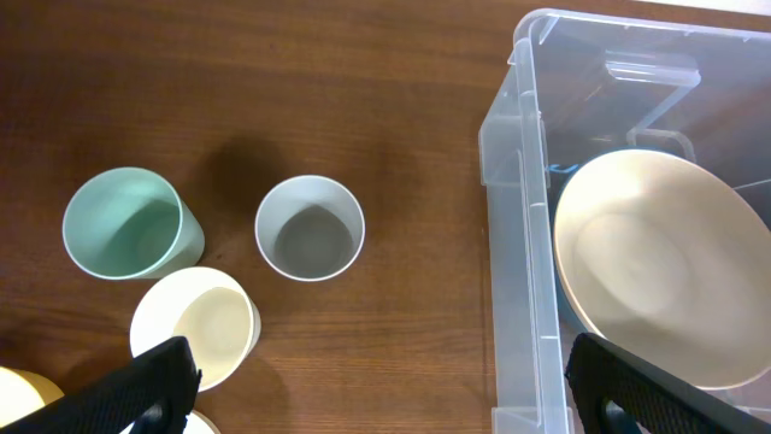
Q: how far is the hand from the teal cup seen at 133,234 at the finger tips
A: Something like 318 mm.
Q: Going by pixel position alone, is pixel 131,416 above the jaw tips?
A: No.
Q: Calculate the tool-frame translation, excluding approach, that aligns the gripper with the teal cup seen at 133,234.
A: Go 214 mm to the left and 85 mm down.
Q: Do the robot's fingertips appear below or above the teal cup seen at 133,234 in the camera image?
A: In the camera image, the robot's fingertips are below the teal cup seen at 133,234.
